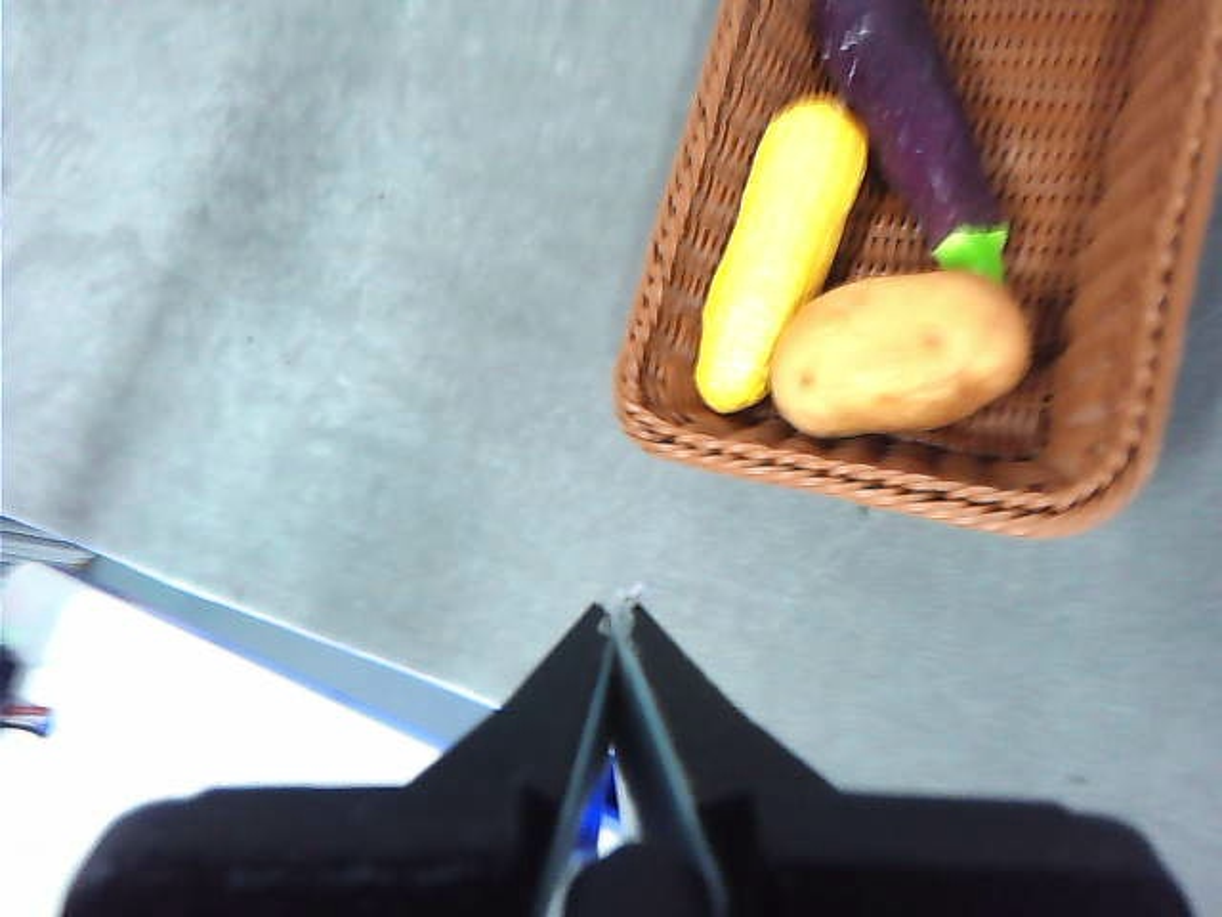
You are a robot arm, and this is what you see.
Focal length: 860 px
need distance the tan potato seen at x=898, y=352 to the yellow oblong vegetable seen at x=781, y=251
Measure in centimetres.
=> 7.0 cm
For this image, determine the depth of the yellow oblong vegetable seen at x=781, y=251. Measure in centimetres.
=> 34.8 cm
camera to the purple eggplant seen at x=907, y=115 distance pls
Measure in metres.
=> 0.345 m
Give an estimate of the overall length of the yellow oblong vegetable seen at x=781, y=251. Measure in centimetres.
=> 13.7 cm
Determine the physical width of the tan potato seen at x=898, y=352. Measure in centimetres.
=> 5.8 cm
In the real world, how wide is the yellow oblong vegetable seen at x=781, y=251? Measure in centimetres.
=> 4.3 cm
